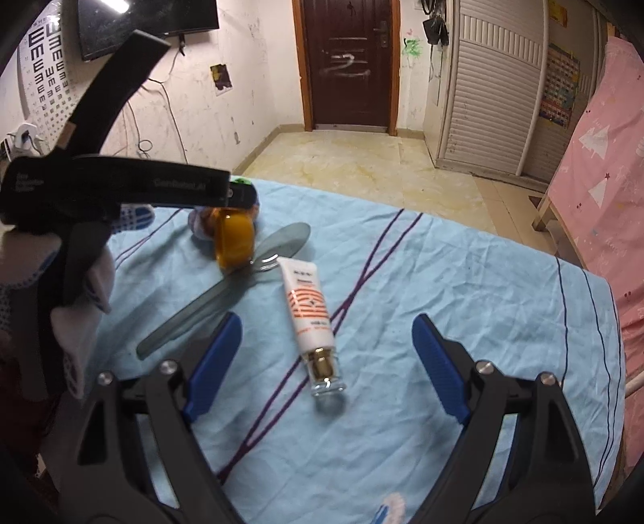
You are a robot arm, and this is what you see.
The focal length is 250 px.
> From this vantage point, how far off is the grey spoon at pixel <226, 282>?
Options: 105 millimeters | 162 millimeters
162 millimeters
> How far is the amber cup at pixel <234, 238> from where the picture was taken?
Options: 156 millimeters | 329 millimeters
156 millimeters
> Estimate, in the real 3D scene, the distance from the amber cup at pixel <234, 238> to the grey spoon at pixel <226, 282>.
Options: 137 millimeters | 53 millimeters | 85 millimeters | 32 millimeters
32 millimeters
